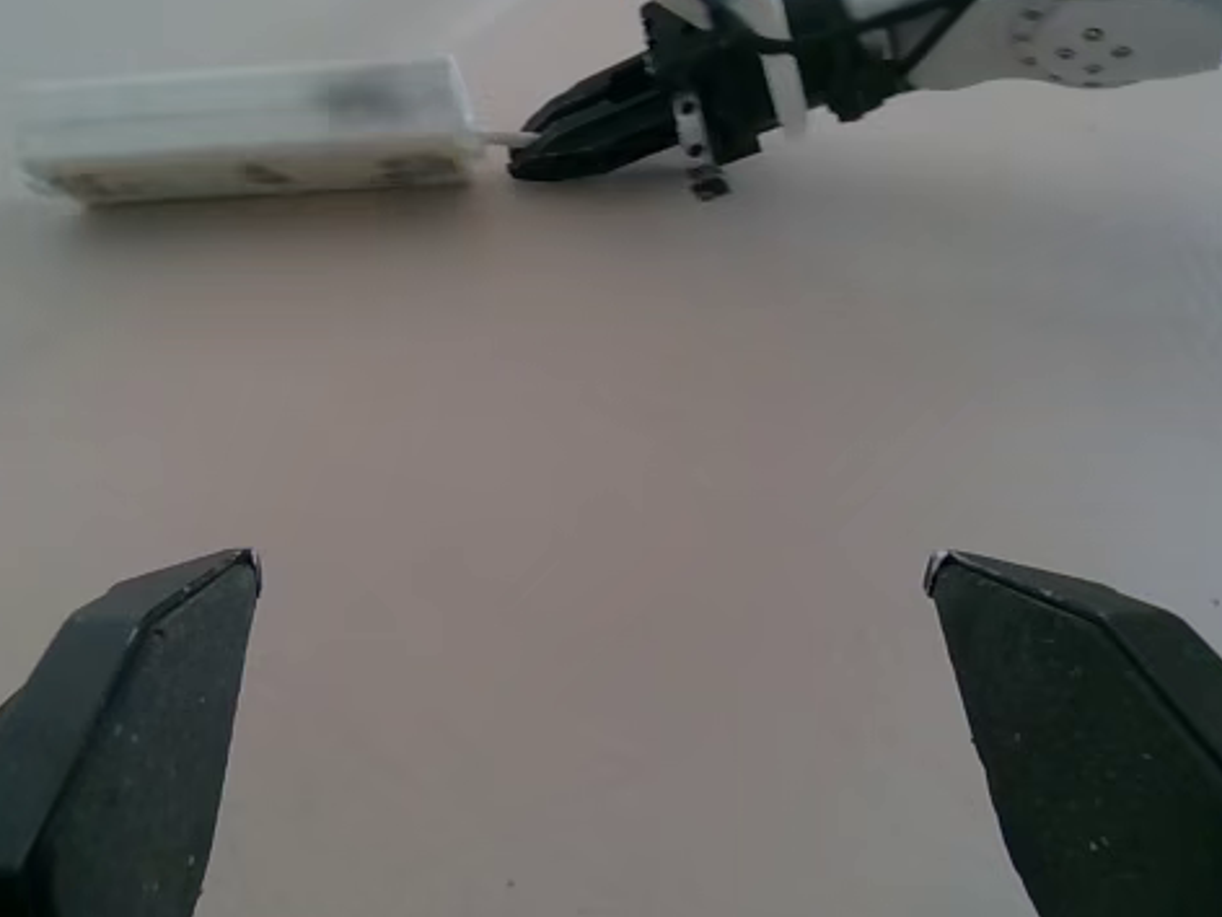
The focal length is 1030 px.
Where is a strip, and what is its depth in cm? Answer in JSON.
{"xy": [249, 130], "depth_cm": 41.3}
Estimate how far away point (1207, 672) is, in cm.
7.1
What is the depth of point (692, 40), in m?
0.360
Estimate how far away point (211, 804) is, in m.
0.088
